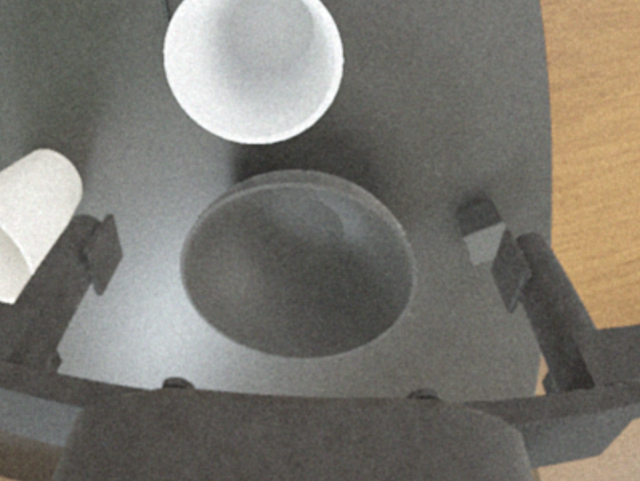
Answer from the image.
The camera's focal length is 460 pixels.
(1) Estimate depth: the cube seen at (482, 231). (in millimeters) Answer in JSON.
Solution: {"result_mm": 330}
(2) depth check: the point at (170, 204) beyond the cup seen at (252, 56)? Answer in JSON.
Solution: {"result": true}
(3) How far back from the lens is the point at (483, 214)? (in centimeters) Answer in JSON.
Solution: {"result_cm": 34.1}
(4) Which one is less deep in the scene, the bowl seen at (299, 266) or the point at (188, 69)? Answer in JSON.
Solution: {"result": "point at (188, 69)"}
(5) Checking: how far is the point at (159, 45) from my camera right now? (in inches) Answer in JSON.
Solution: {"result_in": 11.1}
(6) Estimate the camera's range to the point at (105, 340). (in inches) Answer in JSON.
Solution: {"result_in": 18.8}
